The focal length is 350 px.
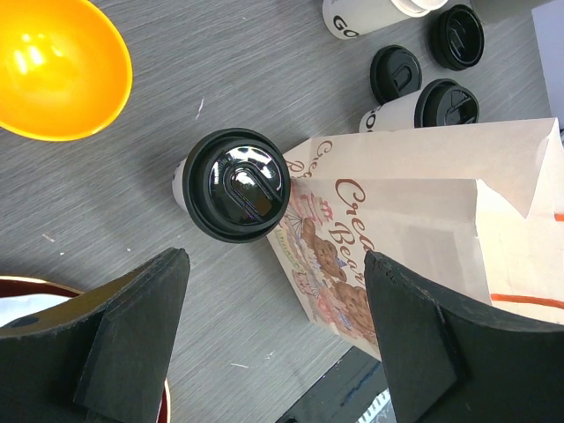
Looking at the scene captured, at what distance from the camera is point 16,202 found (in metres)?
0.289

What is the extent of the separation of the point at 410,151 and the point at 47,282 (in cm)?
30.9

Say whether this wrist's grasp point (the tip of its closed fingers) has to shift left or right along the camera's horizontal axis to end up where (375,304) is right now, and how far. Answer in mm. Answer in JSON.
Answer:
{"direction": "right", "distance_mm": 38}

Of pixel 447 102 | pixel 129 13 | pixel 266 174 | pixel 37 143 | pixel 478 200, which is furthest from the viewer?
pixel 447 102

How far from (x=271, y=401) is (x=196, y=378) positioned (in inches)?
4.30

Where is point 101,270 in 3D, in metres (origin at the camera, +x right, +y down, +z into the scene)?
(-0.171, 0.055, 0.325)

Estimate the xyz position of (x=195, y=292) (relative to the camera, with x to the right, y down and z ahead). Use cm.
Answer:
(-9.4, 8.5, 37.2)

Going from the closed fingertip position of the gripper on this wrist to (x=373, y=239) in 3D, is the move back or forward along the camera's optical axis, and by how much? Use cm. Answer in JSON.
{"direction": "forward", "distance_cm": 8.6}

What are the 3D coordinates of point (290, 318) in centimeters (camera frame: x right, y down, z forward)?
(0.9, 13.2, 43.4)

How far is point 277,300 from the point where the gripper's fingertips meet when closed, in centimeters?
28.7

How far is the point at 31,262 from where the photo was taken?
298 millimetres

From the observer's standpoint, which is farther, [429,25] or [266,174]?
[429,25]

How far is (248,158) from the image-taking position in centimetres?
25.9

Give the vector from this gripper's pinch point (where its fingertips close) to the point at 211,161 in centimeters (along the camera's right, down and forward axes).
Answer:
(-4.7, -5.4, 9.4)

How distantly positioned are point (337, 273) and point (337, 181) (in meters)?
0.099

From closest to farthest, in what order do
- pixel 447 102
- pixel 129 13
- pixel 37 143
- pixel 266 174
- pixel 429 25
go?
pixel 266 174 → pixel 37 143 → pixel 129 13 → pixel 447 102 → pixel 429 25

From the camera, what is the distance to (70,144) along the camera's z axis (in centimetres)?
30.5

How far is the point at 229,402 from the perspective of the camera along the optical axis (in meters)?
0.402

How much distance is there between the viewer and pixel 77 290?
0.294m

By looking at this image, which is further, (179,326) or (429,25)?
(429,25)

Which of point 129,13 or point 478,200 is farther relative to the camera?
point 129,13

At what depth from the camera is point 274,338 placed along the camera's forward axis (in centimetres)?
42.5

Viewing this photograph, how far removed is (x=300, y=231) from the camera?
0.329 metres

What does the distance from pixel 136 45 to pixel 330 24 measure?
0.751ft

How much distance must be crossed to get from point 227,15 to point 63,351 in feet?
1.258

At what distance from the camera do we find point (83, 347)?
6.9 cm

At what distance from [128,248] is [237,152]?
0.163m
